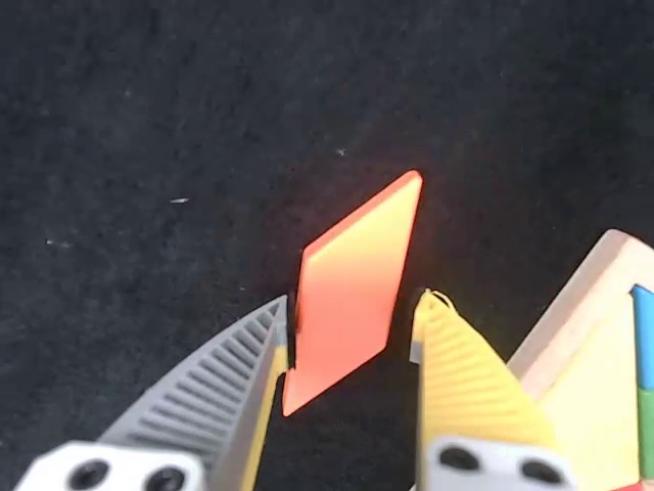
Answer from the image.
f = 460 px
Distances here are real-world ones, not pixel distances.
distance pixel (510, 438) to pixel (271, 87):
86 millimeters
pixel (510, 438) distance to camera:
79 millimeters
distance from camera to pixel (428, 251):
123 millimeters
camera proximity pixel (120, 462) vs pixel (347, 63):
Pixel (120, 462)
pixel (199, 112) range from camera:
107 millimeters
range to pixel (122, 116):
106 millimeters
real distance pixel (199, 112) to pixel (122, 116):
17 millimeters
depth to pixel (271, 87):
107 millimeters
